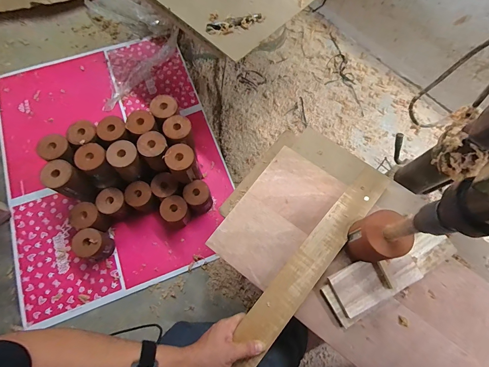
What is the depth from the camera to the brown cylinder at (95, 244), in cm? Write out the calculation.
Opposite edges: (70, 244), (115, 244)
True size across the line of sight ≈ 13.0 cm
Size in the image = 115 − 70 = 45 px
Focal length ≈ 270 px
Depth = focal length × true size ÷ size in the image = 270 × 13.0 ÷ 45 = 78.0 cm
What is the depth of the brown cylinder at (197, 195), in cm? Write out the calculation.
Opposite edges: (190, 182), (207, 211)
True size across the line of sight ≈ 10.5 cm
Size in the image = √((207 − 190)² + (211 − 182)²) = 34 px
Depth = focal length × true size ÷ size in the image = 270 × 10.5 ÷ 34 = 83.4 cm
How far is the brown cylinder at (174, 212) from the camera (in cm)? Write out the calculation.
Opposite edges: (174, 195), (174, 229)
True size across the line of sight ≈ 10.4 cm
Size in the image = 229 − 195 = 34 px
Depth = focal length × true size ÷ size in the image = 270 × 10.4 ÷ 34 = 82.6 cm
